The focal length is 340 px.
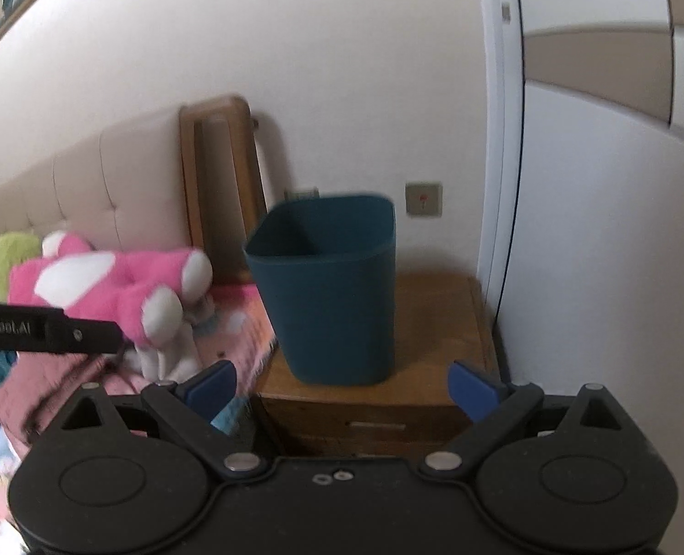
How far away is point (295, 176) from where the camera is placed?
2.541ft

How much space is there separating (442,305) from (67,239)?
1.042m

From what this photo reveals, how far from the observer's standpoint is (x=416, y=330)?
27.37 inches

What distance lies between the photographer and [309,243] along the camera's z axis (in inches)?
26.04

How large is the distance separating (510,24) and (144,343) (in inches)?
35.79

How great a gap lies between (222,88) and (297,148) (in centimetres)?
23.6

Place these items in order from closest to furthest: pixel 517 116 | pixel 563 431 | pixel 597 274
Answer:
pixel 563 431
pixel 597 274
pixel 517 116

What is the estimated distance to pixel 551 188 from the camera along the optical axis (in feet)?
1.581

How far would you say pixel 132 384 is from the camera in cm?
53.7

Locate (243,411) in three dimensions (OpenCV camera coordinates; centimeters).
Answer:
(-19.6, 26.6, 61.7)

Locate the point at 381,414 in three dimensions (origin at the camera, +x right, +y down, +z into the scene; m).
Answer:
(0.074, 0.254, 0.590)

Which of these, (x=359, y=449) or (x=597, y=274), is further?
(x=359, y=449)

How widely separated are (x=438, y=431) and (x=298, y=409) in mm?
283

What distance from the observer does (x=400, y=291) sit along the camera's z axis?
31.59 inches

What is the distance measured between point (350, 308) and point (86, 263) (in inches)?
26.13

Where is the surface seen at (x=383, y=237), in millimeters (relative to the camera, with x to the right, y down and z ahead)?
(75, -72, 610)

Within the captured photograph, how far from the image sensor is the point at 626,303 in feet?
0.910

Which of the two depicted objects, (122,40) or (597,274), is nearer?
(597,274)

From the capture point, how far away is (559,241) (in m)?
0.468

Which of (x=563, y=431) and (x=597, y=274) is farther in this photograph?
(x=597, y=274)

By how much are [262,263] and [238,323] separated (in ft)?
1.194

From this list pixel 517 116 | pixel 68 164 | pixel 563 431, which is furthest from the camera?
pixel 68 164

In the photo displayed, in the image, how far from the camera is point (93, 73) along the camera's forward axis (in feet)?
2.029
